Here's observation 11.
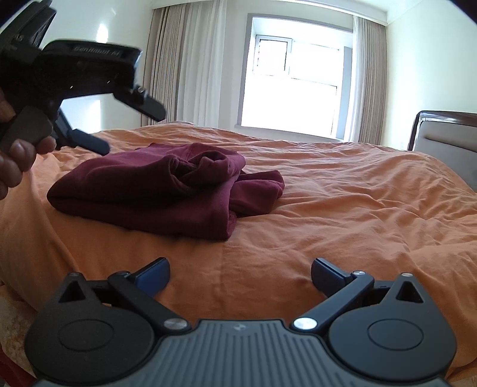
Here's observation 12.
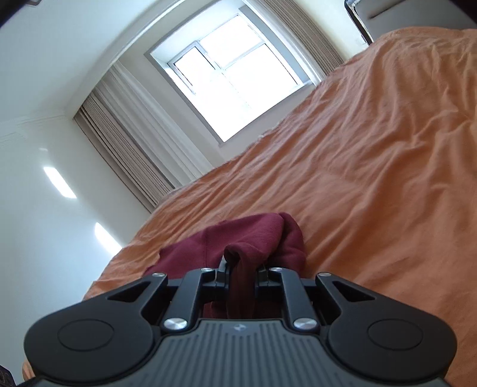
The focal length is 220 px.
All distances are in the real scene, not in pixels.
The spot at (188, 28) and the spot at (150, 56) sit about 662 mm from each other.
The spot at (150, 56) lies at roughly 2190 mm from the camera.
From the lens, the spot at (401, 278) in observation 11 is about 73 mm away.
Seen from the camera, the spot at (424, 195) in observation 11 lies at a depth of 360 mm.
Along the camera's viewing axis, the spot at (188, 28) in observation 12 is 2193 mm out.
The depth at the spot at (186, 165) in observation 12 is 2702 mm.
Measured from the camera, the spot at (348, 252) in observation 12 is 163 mm away.
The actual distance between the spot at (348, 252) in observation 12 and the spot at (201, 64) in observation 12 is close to 3477 mm.
